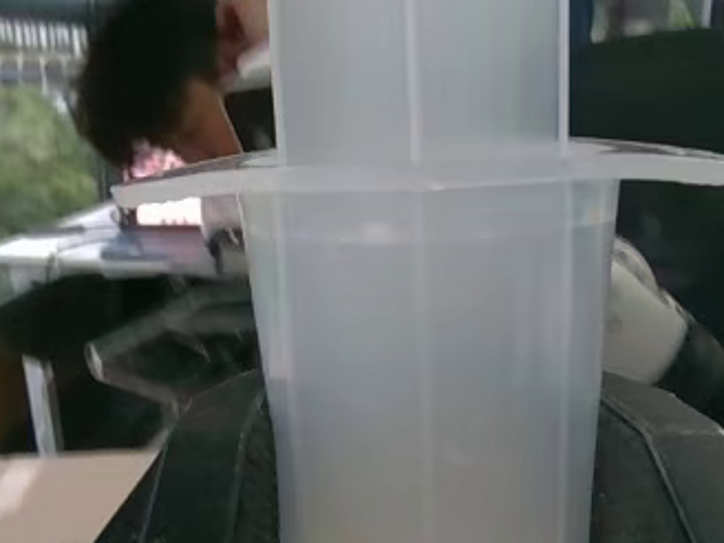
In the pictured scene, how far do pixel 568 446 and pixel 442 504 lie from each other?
1.3cm

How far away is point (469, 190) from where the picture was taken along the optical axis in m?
0.078

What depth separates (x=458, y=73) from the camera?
80 mm

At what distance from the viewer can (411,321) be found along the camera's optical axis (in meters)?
0.079

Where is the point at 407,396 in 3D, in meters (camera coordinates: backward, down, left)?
(-0.080, 0.012, -0.004)

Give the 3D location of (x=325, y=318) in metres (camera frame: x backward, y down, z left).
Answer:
(-0.082, 0.005, 0.003)

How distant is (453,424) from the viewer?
0.262ft

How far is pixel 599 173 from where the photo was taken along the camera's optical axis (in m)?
0.080

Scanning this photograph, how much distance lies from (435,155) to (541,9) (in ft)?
0.053

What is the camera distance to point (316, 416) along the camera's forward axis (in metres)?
0.084

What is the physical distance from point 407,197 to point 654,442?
3.1 centimetres

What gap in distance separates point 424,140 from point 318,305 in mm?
18

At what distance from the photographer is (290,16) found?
8.4 cm

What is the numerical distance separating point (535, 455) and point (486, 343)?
1.2 centimetres

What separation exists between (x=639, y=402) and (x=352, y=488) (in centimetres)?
3.0

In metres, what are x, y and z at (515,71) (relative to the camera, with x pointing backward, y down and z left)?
(-0.081, -0.018, -0.014)

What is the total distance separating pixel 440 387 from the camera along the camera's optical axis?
79 mm

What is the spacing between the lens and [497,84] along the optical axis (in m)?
0.081
